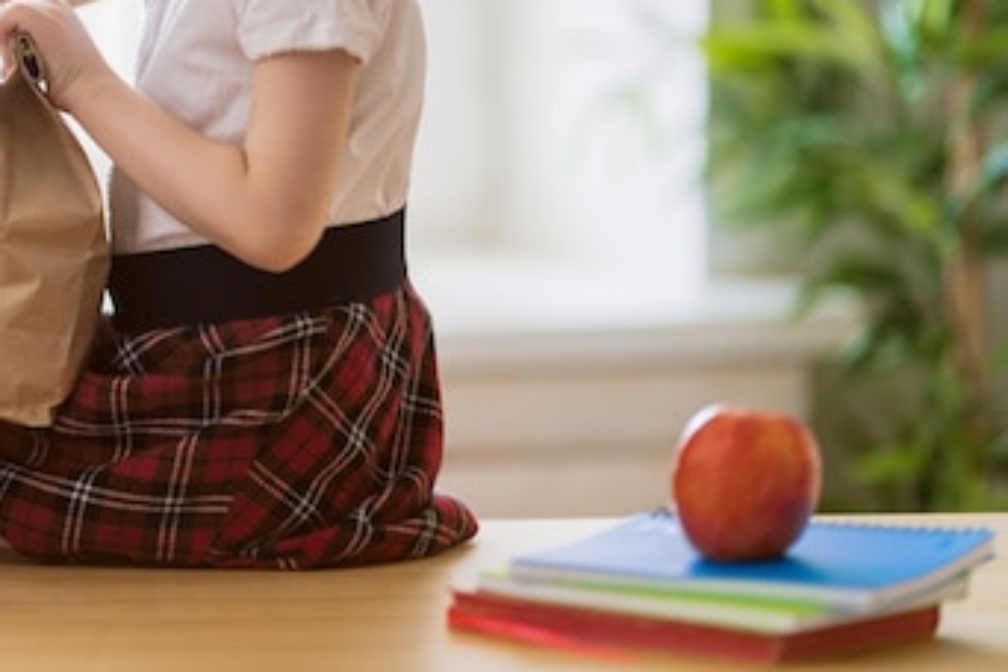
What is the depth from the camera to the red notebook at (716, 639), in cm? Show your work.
Edge pixels: (447, 624), (933, 636)
Physical size across the view ≈ 26.4 cm
Size in the image = sqrt((933 - 447)^2 + (636 - 624)^2) = 486 px
Focal length ≈ 4280 px
Depth = focal length * physical size / size in the image = 4280 * 26.4 / 486 = 232.5 cm
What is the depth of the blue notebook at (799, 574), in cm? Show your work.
Edge pixels: (518, 556), (962, 574)
Physical size across the view ≈ 24.3 cm
Size in the image = sqrt((962 - 518)^2 + (574 - 556)^2) = 444 px
Depth = focal length * physical size / size in the image = 4280 * 24.3 / 444 = 234.2 cm
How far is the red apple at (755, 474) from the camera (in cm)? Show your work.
Edge pixels: (745, 407), (745, 561)
Physical size across the view ≈ 8.4 cm
Size in the image = 561 - 407 = 154 px
Depth = focal length * physical size / size in the image = 4280 * 8.4 / 154 = 233.5 cm
